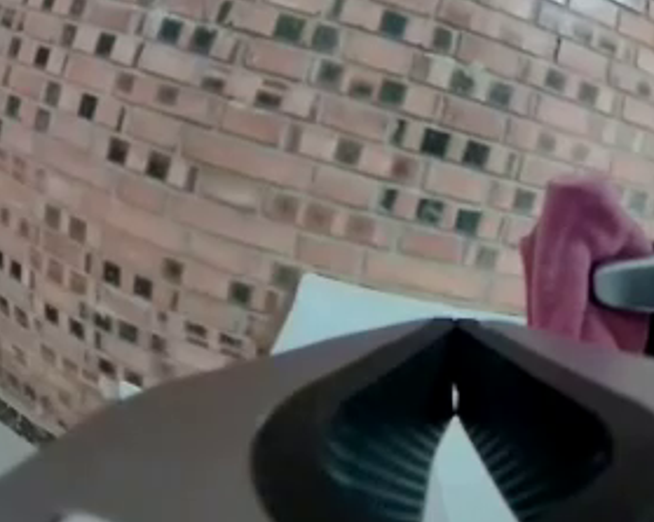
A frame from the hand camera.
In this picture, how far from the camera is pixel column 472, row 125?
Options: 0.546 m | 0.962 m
0.546 m

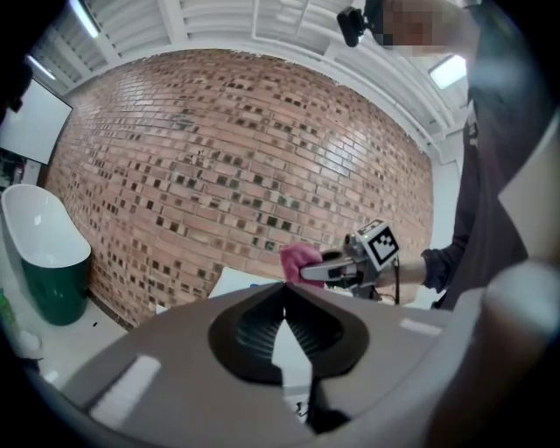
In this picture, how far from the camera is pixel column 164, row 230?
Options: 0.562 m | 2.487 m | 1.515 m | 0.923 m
0.562 m

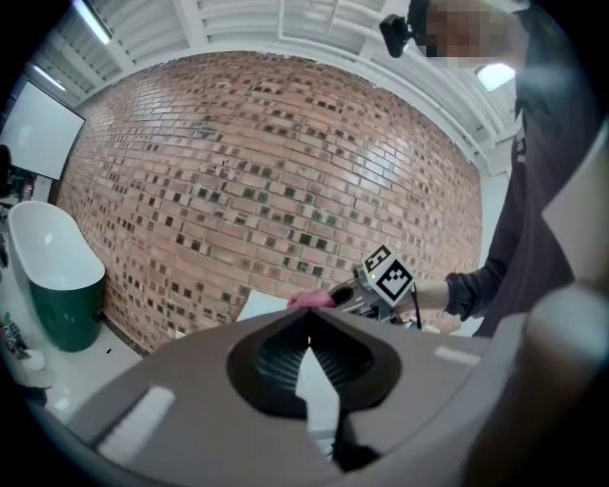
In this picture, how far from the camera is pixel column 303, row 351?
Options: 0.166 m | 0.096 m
0.096 m

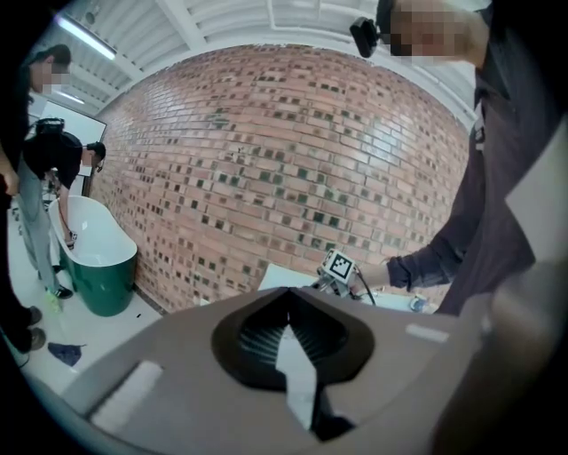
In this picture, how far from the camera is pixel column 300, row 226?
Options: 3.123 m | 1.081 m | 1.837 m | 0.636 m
0.636 m

